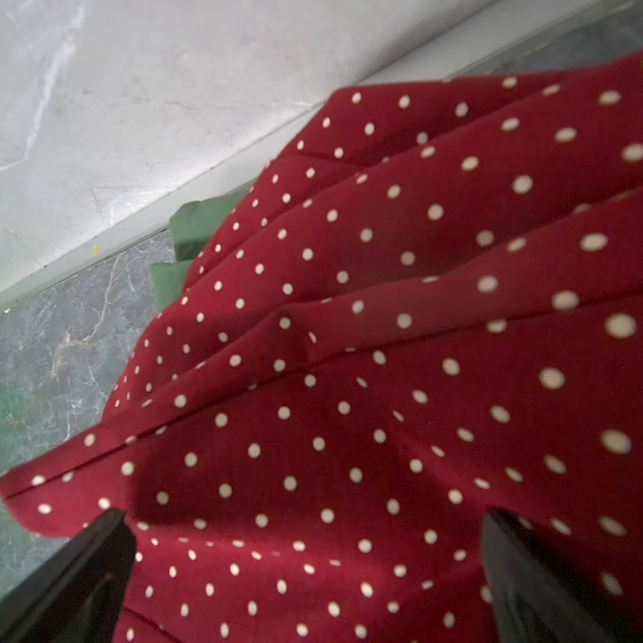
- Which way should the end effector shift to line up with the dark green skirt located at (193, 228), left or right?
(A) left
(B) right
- (A) left
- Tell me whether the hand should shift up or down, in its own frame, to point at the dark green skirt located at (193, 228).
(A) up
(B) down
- (A) up
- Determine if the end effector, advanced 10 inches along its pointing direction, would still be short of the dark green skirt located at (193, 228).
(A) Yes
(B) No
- (B) No
